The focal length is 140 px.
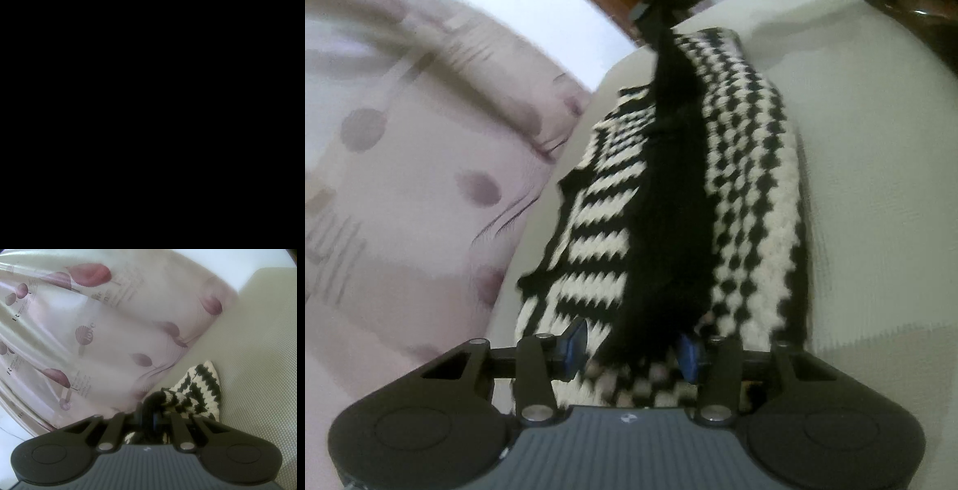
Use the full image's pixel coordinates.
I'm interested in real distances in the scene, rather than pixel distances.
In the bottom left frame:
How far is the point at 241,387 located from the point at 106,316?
39.9 centimetres

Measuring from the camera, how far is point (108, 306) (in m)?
0.362

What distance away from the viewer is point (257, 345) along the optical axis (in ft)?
0.658

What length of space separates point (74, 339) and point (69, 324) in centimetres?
5.7

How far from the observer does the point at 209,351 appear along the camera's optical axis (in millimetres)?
339

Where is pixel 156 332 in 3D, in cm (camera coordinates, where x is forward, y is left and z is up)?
(41.6, -2.2, 13.2)

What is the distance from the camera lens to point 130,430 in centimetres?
8.4

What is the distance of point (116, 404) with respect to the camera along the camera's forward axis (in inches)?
24.09

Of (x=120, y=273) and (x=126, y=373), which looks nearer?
(x=120, y=273)

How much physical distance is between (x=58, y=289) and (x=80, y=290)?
0.107 m

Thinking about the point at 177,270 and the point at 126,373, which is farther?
the point at 126,373

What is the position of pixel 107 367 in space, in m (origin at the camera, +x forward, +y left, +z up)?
(0.510, 0.161, 0.027)

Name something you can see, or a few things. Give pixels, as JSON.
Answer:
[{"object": "garment", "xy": [155, 399]}]

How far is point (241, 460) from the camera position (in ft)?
0.134

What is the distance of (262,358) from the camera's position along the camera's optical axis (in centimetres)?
18.0

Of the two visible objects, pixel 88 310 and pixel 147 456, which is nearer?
pixel 147 456

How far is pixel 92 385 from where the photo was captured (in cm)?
53.2
